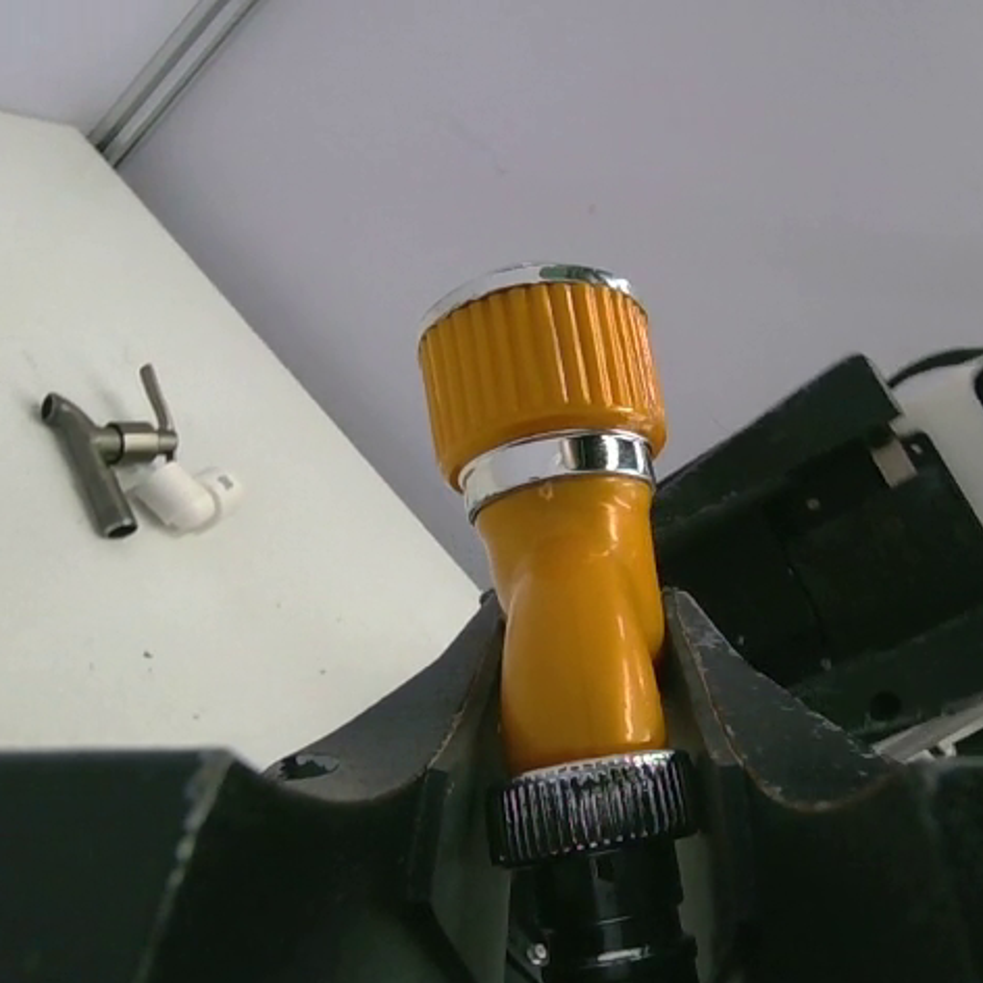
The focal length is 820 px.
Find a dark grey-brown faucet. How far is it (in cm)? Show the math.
Pixel: (123, 442)
Endpoints: (73, 470), (176, 432)
Apparent size = √((176 − 73)² + (470 − 432)²) = 110 px
True size ≈ 7.2 cm
Distance = focal length × true size ÷ apparent size = 820 × 7.2 ÷ 110 = 53.7 cm
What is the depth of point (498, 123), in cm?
77.9
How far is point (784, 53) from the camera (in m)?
0.723
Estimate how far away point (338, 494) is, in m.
0.765
